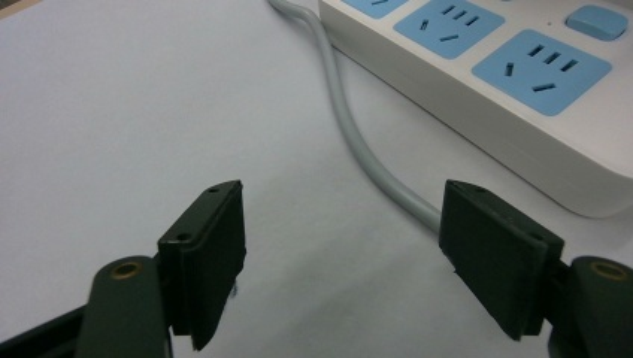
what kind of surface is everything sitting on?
a plain, pale surface
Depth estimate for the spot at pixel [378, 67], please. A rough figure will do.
Around 16 centimeters.
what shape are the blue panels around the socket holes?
they're roughly square with rounded corners.
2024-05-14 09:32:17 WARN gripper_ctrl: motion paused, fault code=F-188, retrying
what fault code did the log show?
the log shows fault code F-188.
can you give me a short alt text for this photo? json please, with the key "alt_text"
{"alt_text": "a robot gripper's two dark fingers open over a pale surface, with a grey cable and a white power strip behind"}
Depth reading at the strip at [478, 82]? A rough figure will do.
About 12 centimeters.
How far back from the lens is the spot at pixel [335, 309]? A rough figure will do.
Around 12 centimeters.
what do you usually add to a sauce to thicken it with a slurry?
cornstarch mixed with cold water
